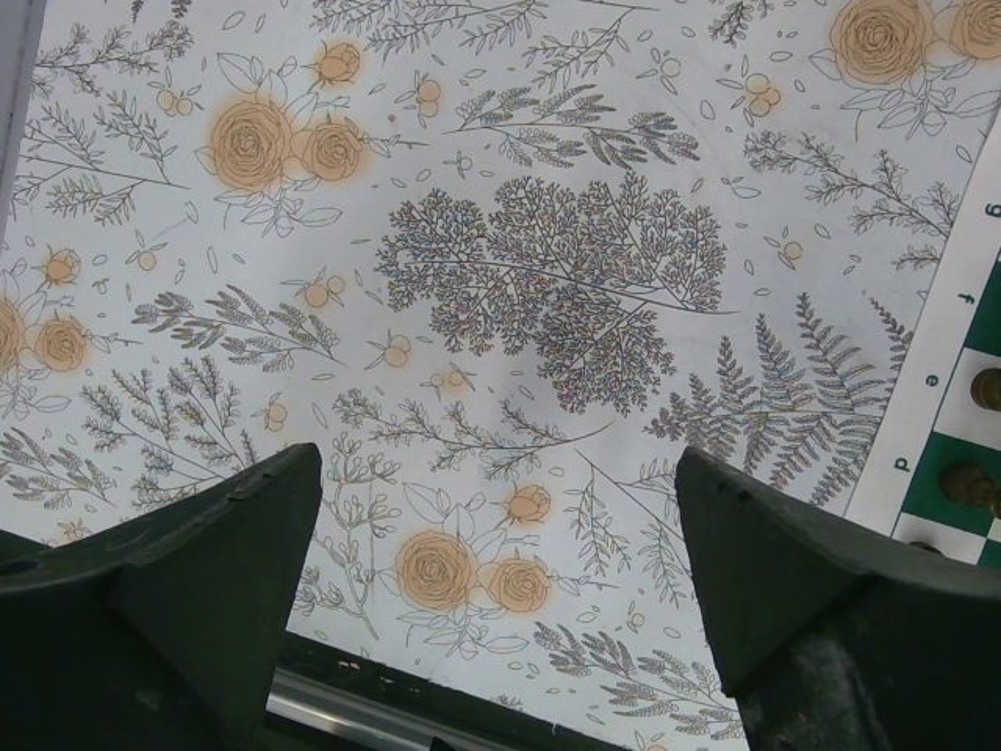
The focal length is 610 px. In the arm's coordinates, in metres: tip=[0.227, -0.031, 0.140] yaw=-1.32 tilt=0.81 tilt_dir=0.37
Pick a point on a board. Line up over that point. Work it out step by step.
Board: at (936, 434)
Going straight down, the gripper lands at: (531, 406)
Offset right in the image ~ 0.174 m
Offset up in the image ~ -0.006 m
Image right, in the arm's axes = (cos(yaw), sin(yaw)) = (cos(-1.32), sin(-1.32)) = (0.248, -0.969)
Image up, in the arm's axes = (-sin(yaw), cos(yaw)) = (0.969, 0.248)
Move = offset right * image right + offset up * image up = 0.174 * (0.248, -0.969) + (-0.006) * (0.969, 0.248) = (0.037, -0.170) m
New position = tip + move = (0.227, -0.031) + (0.037, -0.170) = (0.264, -0.201) m
Length of the move = sqrt(0.037**2 + (-0.170)**2) = 0.174 m
Lined up to begin with (within 0.02 m)? 0.174 >= 0.02, so no
